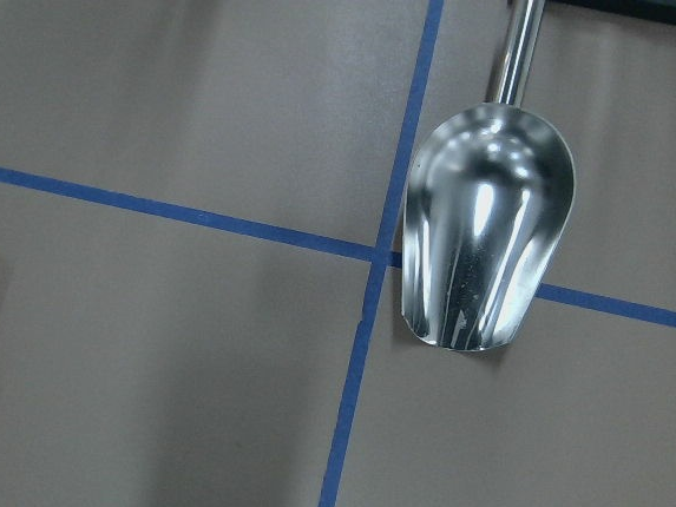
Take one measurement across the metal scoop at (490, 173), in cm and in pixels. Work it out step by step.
Physical size ≈ 9.2 cm
Edge pixels: (411, 167), (574, 181)
Apparent size = √((574 - 411)² + (181 - 167)²) = 164 px
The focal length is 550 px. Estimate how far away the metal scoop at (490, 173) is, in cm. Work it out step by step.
Distance from the camera = focal length · physical size / apparent size = 550 · 9.2 / 164 = 30.9 cm
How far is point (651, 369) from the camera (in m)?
0.34
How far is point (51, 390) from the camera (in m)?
0.35
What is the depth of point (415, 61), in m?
0.37
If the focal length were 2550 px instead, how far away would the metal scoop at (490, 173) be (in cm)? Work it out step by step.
Distance from the camera = focal length · physical size / apparent size = 2550 · 9.2 / 164 = 143.0 cm
